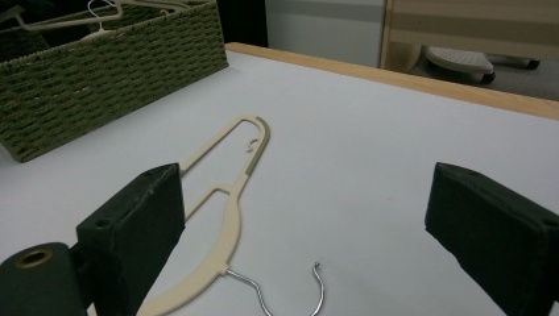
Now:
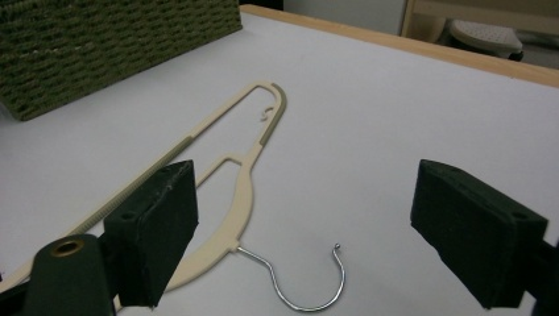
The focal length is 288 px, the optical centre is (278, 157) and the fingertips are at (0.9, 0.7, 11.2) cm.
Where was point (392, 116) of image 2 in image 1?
[366, 143]
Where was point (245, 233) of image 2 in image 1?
[234, 257]
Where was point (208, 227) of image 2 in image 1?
[200, 253]
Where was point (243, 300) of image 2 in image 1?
out of view
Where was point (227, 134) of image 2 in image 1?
[215, 166]
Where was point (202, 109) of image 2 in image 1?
[192, 144]
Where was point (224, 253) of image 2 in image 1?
[215, 276]
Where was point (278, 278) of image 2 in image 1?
[265, 296]
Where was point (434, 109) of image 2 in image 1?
[403, 135]
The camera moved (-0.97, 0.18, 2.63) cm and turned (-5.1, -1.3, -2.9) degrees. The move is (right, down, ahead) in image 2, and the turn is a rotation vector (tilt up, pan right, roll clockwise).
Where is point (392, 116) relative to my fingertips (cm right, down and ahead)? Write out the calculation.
Same point in image 1: (366, 143)
Lens distortion: small
Without the rotation = (366, 143) rotated by (5.1, 1.3, 2.9) degrees = (375, 122)
Shift in x = 375 - 392 = -17 px
Pixels from centre = 375 - 278 = 97 px
Depth = (focal length * move right - pixels from centre * move ahead) / shift = (288 * (-0.97) - 97 * 2.63) / (-17) = (-279.36 - 255.11) / (-17) = -534.47 / (-17) = 31.4 cm
Right of the camera = (x - centre x) * depth / focal length = (392 - 278) * 31.4 / 288 = 12.4 cm
Down from the camera = (y - centre y) * depth / focal length = (116 - 157) * 31.4 / 288 = -4.5 cm
Offset = (right, down, depth) - fingertips = (12.4, -4.5, 31.4) - (0.9, 0.7, 11.2) = (11.5, -5.2, 20.2) cm
Between the fingers? no
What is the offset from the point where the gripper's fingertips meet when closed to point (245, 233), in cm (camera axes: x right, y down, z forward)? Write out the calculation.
Same point in image 1: (234, 257)
Lens distortion: small
Without the rotation = (234, 257) rotated by (5.1, 1.3, 2.9) degrees = (238, 227)
Shift in x = 238 - 245 = -7 px, too small to triangulate
Estimated depth ≈ 21.7 cm
Right of the camera = (x - centre x) * depth / focal length = (245 - 278) * 21.7 / 288 = -2.5 cm
Down from the camera = (y - centre y) * depth / focal length = (233 - 157) * 21.7 / 288 = 5.7 cm
Offset = (right, down, depth) - fingertips = (-2.5, 5.7, 21.7) - (0.9, 0.7, 11.2) = (-3.4, 5.0, 10.5) cm
Between the fingers? no
